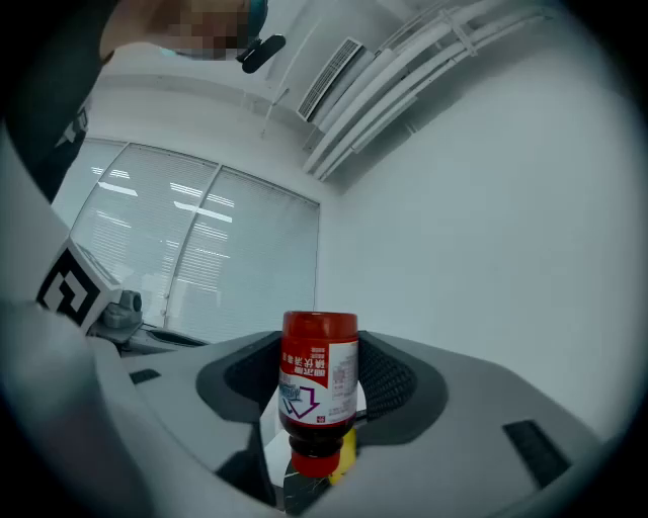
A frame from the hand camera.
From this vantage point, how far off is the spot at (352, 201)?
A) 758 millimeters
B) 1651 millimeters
B) 1651 millimeters
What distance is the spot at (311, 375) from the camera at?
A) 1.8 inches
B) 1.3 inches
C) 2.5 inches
C) 2.5 inches
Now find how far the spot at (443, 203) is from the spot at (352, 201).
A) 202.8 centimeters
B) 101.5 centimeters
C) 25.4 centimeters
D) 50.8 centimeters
B) 101.5 centimeters
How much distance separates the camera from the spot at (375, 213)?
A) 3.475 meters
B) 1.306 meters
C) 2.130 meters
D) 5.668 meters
B) 1.306 meters
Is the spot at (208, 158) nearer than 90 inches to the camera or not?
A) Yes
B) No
A) Yes
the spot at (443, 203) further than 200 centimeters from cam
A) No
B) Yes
A) No
